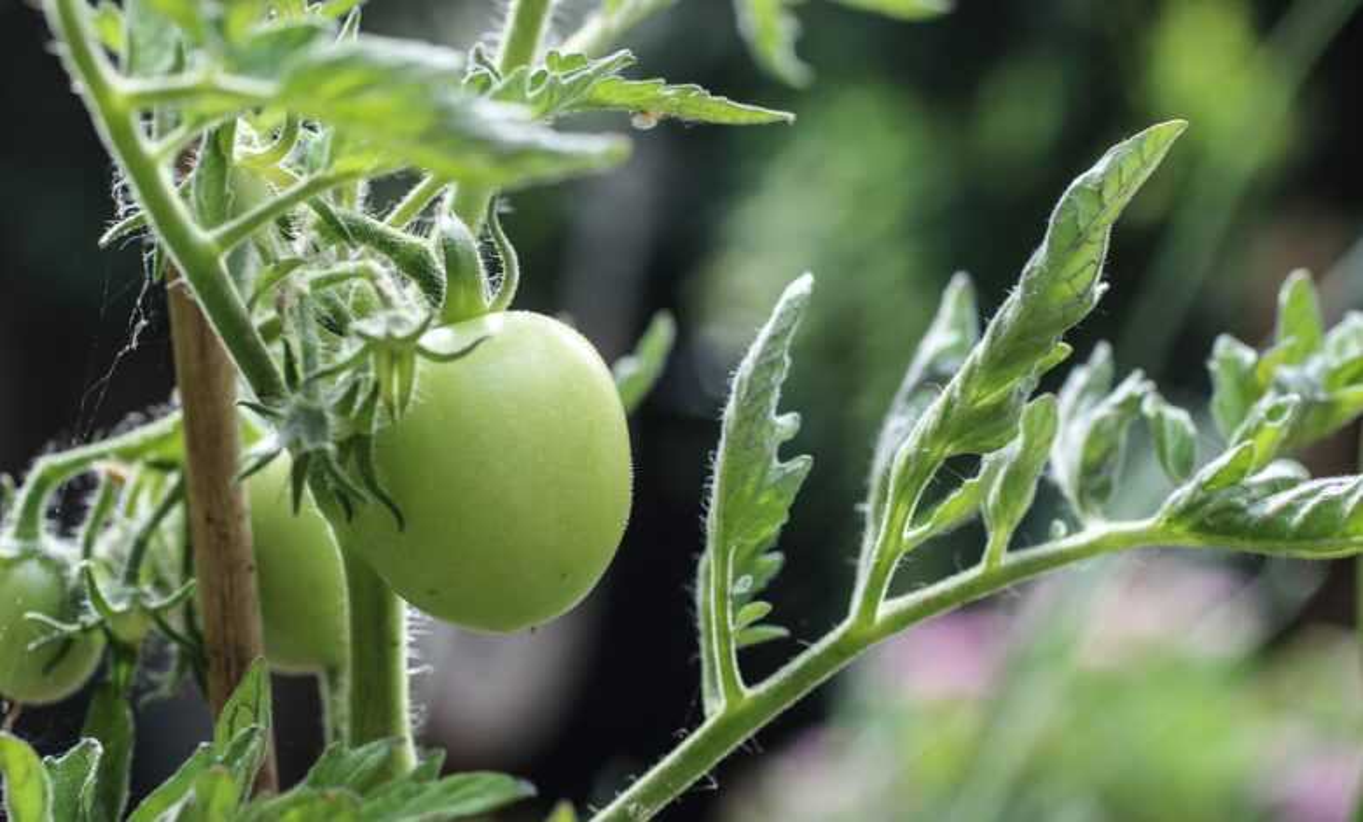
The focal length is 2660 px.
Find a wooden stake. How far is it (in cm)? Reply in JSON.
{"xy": [215, 506], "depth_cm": 57.0}
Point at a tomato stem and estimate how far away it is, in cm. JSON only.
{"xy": [378, 663], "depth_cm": 55.7}
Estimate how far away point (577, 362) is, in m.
0.518
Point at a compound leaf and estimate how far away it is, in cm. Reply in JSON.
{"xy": [750, 485], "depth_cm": 55.6}
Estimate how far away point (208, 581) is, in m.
0.575
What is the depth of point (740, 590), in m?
0.567
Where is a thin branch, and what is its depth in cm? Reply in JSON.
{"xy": [275, 208], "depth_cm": 46.4}
